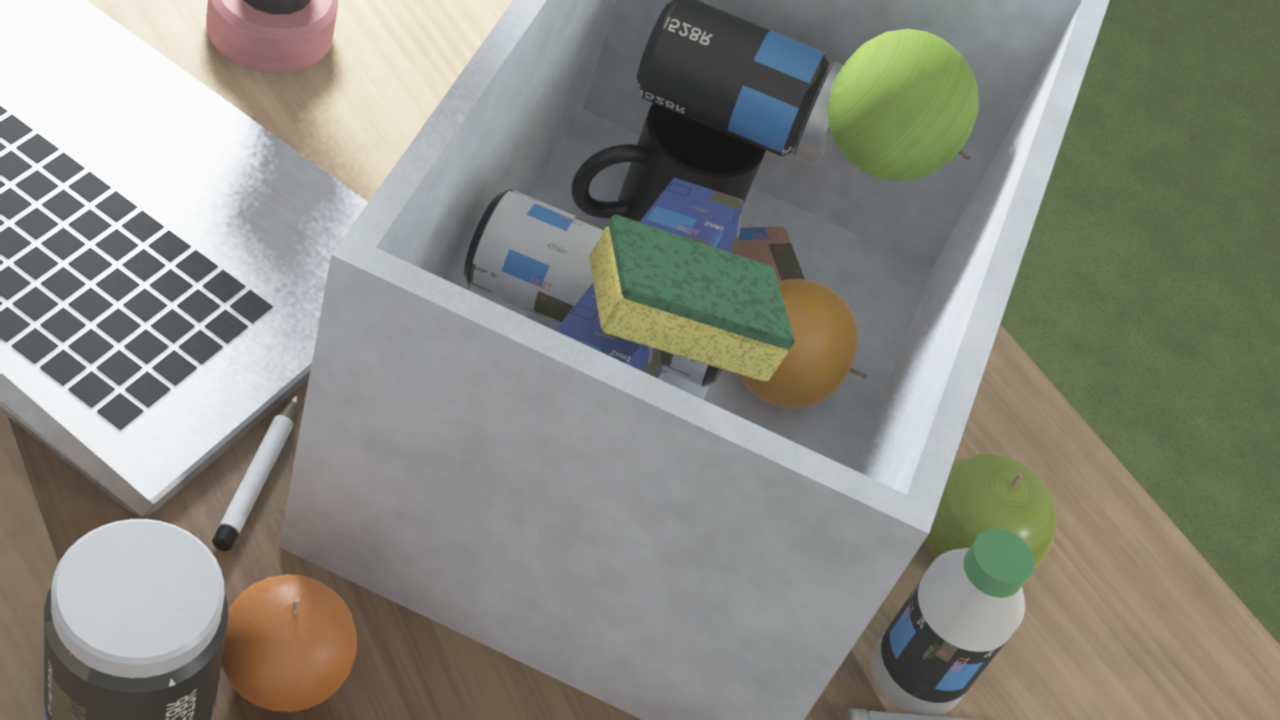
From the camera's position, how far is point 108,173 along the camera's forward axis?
101.0 cm

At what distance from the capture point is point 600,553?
817mm

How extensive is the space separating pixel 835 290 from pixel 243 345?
1.149ft

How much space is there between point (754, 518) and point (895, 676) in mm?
207

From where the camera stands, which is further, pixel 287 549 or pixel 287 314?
pixel 287 314

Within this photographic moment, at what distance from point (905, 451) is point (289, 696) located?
0.292m

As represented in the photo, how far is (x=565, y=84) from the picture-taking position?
40.70 inches

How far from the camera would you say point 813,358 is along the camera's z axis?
0.987 meters

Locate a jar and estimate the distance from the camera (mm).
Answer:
[134,626], 745 mm

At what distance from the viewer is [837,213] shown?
1.129 meters

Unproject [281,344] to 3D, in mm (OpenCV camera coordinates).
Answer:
(-186, -8, 969)

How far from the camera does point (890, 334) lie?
3.580ft

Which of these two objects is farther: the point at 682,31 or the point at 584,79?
the point at 584,79

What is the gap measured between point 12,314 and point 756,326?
1.253 feet

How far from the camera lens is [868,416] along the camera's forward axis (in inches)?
41.28

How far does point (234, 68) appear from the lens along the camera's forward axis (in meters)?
1.099

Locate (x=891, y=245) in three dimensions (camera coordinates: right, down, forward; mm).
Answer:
(152, -69, 1131)
